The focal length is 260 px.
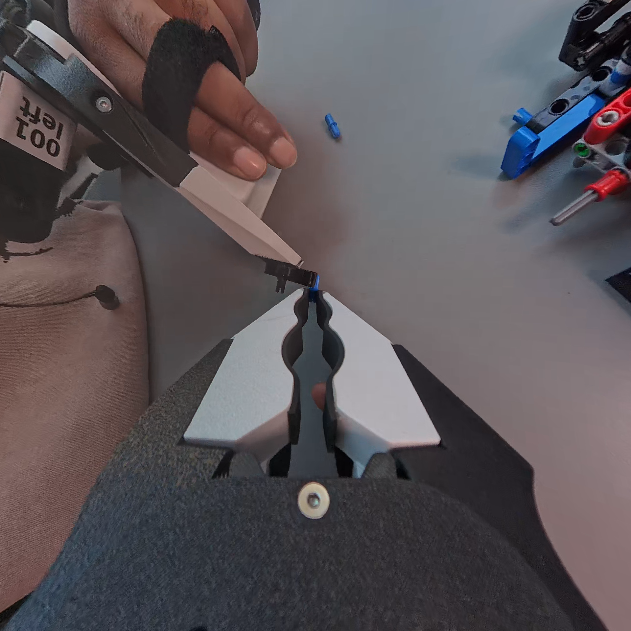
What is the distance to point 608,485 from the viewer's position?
97 millimetres

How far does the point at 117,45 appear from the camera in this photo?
11.1 centimetres

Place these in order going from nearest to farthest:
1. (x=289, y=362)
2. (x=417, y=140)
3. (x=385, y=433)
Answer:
1. (x=385, y=433)
2. (x=289, y=362)
3. (x=417, y=140)

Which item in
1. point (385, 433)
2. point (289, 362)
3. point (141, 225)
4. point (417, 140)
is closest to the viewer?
point (385, 433)

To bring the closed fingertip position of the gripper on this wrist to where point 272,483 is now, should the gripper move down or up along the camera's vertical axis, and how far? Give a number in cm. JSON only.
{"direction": "down", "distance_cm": 4.7}

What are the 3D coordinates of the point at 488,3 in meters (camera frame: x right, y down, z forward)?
(0.090, -0.161, 0.137)

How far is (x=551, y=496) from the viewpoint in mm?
104

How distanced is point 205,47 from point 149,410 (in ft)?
0.447

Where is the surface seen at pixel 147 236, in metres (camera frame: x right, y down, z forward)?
(-0.157, -0.075, 0.249)

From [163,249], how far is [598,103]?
28.1 centimetres

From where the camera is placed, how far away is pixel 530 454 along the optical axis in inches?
4.26

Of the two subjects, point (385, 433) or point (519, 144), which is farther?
point (519, 144)

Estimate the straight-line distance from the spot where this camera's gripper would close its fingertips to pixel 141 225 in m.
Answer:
0.210

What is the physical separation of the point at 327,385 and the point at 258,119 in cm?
11.9

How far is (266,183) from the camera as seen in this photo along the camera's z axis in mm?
160

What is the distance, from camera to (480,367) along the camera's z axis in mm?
120

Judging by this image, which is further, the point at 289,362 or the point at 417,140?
the point at 417,140

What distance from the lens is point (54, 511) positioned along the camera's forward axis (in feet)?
0.519

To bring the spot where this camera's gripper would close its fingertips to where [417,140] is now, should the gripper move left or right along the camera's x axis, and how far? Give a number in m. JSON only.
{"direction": "right", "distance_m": 0.056}

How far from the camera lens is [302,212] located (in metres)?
0.174

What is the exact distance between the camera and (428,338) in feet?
0.430

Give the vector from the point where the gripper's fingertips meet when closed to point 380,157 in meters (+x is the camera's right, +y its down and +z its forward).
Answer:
(0.038, -0.078, 0.001)

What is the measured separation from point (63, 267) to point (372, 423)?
0.895 feet

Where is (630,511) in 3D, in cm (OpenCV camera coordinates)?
(11.2, 7.0, 9.4)

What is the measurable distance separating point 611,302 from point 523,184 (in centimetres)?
6.1

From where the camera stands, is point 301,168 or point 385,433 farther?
point 301,168

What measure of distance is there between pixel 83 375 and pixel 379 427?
22.5 cm
